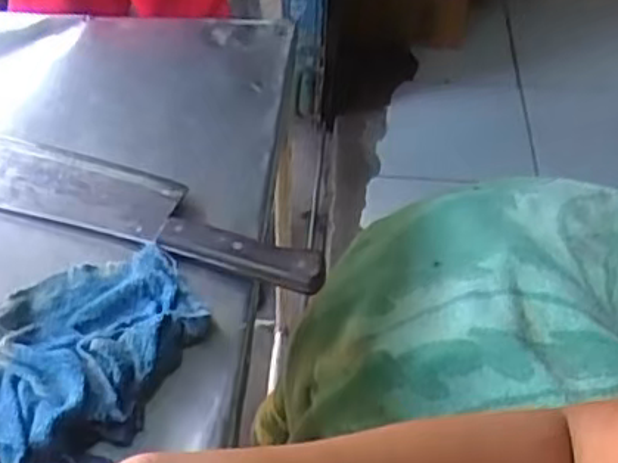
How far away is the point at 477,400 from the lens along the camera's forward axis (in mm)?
676

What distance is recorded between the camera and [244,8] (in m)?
1.158

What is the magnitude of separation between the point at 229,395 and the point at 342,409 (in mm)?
167

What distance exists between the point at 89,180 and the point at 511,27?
77.43 inches

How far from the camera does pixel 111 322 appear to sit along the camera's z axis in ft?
1.992

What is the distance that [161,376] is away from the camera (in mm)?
577

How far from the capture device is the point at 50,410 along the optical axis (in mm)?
518

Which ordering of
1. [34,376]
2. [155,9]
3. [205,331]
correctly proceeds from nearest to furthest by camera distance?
[34,376] < [205,331] < [155,9]

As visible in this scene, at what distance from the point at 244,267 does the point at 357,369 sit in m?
0.147

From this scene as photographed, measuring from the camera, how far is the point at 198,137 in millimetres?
794

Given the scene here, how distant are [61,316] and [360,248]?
1.193 ft

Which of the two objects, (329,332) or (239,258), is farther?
(329,332)

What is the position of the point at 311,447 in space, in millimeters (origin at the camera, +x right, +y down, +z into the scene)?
(1, 92, 347)

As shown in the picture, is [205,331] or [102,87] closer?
[205,331]

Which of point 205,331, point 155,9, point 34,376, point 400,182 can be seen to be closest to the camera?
point 34,376

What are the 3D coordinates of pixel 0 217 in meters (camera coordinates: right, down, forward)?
(-0.263, -0.012, 0.699)

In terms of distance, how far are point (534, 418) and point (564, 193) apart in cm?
54.6

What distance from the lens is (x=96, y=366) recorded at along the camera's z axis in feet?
1.839

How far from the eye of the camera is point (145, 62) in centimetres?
87.5

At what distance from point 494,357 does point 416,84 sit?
152.4 cm

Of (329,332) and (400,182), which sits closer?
(329,332)

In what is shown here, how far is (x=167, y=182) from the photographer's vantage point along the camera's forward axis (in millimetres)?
726

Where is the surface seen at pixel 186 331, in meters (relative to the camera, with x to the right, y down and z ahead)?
(-0.090, 0.073, 0.600)
